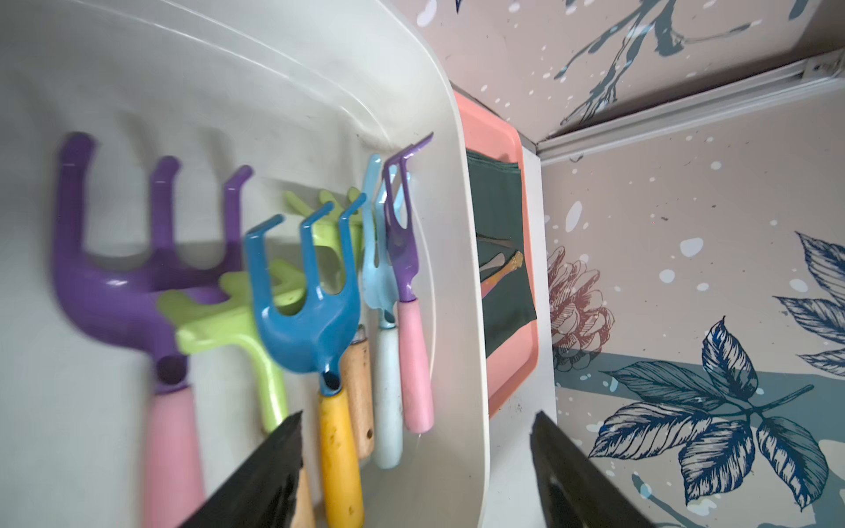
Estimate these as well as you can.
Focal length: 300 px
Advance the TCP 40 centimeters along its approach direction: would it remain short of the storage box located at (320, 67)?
No
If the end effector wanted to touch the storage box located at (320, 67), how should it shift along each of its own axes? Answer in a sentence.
Move the gripper 68 millimeters left, 106 millimeters up and 179 millimeters forward.
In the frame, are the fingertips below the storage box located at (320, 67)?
Yes.
